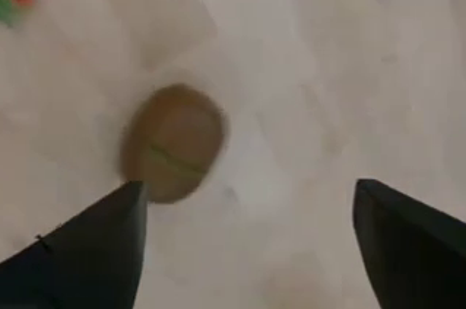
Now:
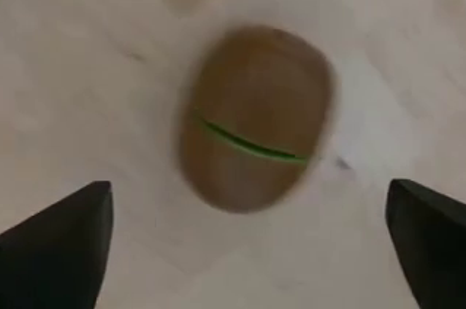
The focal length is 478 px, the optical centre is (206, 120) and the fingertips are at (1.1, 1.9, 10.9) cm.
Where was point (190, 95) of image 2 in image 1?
[137, 121]
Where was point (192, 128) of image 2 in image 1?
[132, 143]
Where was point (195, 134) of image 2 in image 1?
[133, 147]
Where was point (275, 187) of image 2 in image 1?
[178, 190]
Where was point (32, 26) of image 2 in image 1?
[47, 56]
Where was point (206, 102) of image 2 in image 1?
[148, 128]
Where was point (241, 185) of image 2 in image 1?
[156, 181]
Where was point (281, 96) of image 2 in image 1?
[193, 131]
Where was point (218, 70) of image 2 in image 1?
[160, 109]
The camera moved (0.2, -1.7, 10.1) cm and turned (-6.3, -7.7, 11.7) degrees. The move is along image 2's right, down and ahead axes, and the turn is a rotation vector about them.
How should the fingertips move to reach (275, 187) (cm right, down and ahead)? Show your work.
Same point in image 1: (178, 190)
Lens distortion: small
With the camera's turn undone = (178, 190) rotated by (6.3, 7.7, -11.7) degrees = (251, 135)
Shift in y = 135 - 187 = -52 px
Pixels from centre = 135 - 120 = 15 px
Depth = (focal length * move down - pixels from centre * move ahead) / shift = (478 * (-1.7) - 15 * 10.1) / (-52) = (-812.6 - 151.5) / (-52) = -964.1 / (-52) = 18.5 cm
Right of the camera = (x - centre x) * depth / focal length = (275 - 206) * 18.5 / 478 = 2.7 cm
Down from the camera = (y - centre y) * depth / focal length = (187 - 120) * 18.5 / 478 = 2.6 cm
From the fingertips = (right, down, depth) - fingertips = (2.7, 2.6, 18.5) - (1.1, 1.9, 10.9) = (1.6, 0.7, 7.6) cm
Between the fingers? no
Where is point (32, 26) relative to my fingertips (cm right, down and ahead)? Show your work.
Same point in image 1: (47, 56)
Lens distortion: small
With the camera's turn undone = (47, 56) rotated by (6.3, 7.7, -11.7) degrees = (99, 32)
Shift in x = 99 - 32 = 67 px
Pixels from centre = 99 - 206 = -107 px
Depth = (focal length * move right - pixels from centre * move ahead) / shift = (478 * 0.2 - (-107) * 10.1) / 67 = (95.6 - (-1080.7)) / 67 = 1176.3 / 67 = 17.6 cm
Right of the camera = (x - centre x) * depth / focal length = (32 - 206) * 17.6 / 478 = -6.4 cm
Down from the camera = (y - centre y) * depth / focal length = (26 - 120) * 17.6 / 478 = -3.5 cm
From the fingertips = (right, down, depth) - fingertips = (-6.4, -3.5, 17.6) - (1.1, 1.9, 10.9) = (-7.5, -5.4, 6.7) cm
Between the fingers? no
